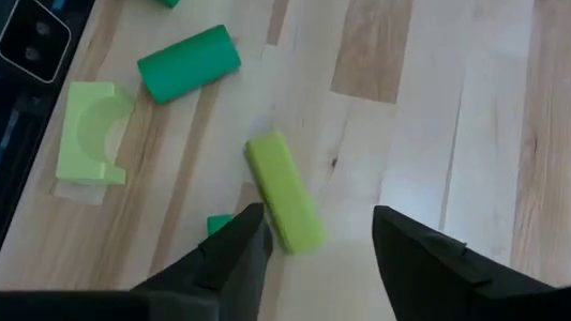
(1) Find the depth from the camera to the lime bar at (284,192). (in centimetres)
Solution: 21
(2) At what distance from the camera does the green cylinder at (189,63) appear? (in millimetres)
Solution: 219
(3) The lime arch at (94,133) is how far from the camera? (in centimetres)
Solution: 22
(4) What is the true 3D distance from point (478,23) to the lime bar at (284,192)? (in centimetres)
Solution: 19
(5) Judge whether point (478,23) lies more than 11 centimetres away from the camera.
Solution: Yes
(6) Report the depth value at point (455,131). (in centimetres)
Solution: 23
